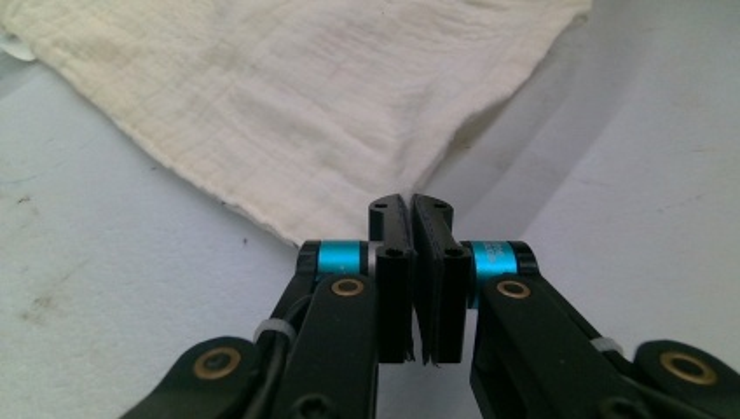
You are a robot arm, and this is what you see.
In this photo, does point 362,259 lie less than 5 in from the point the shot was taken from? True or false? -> True.
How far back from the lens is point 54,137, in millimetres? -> 178
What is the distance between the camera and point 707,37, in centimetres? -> 15.6
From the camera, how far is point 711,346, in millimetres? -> 103
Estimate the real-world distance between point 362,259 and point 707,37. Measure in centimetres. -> 18.0
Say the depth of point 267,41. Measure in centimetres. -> 19.2
